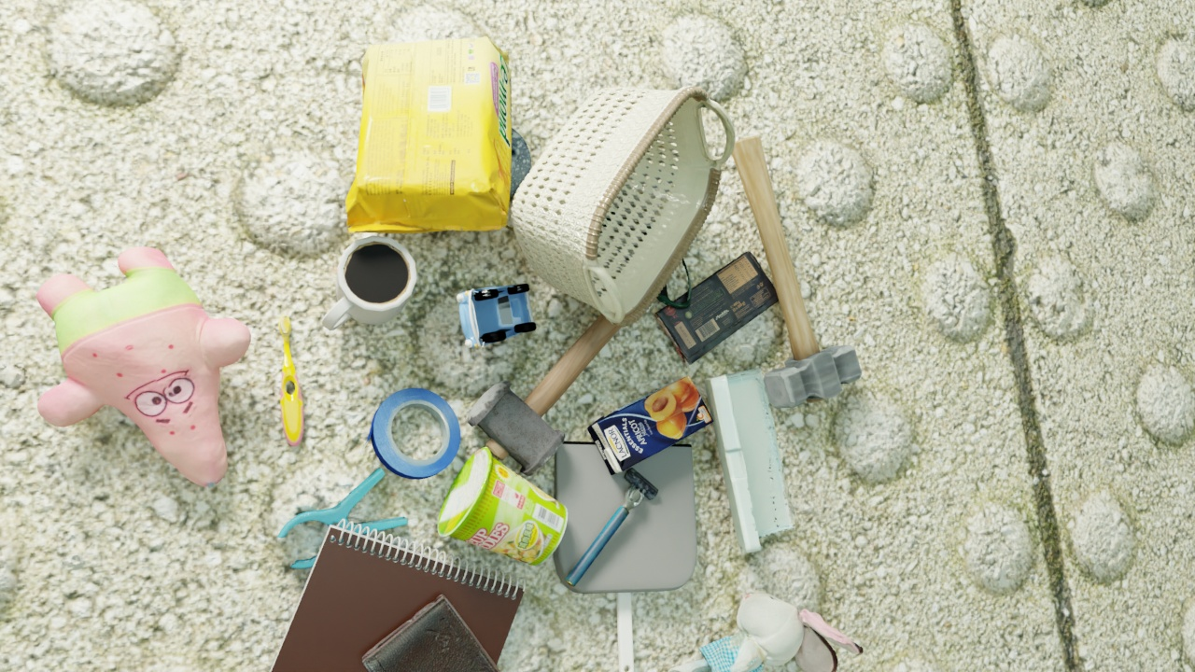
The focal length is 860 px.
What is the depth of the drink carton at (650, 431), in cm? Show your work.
Endpoints: (601, 450), (701, 396)
Physical span ≈ 12.7 cm
Apparent span = √((701 − 601)² + (450 − 396)²) = 114 px
Depth = focal length × physical span / apparent span = 860 × 12.7 / 114 = 95.8 cm
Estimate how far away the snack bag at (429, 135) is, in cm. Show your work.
Endpoints: (432, 40), (431, 231)
Physical span ≈ 19.5 cm
Apparent span = √((432 − 431)² + (231 − 40)²) = 191 px
Depth = focal length × physical span / apparent span = 860 × 19.5 / 191 = 87.8 cm
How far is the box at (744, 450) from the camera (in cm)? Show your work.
Endpoints: (728, 375), (760, 548)
Physical span ≈ 20.3 cm
Apparent span = √((760 − 728)² + (548 − 375)²) = 176 px
Depth = focal length × physical span / apparent span = 860 × 20.3 / 176 = 99.2 cm
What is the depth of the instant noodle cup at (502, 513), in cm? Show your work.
Endpoints: (452, 484), (556, 547)
Physical span ≈ 12.6 cm
Apparent span = √((556 − 452)² + (547 − 484)²) = 122 px
Depth = focal length × physical span / apparent span = 860 × 12.6 / 122 = 88.8 cm
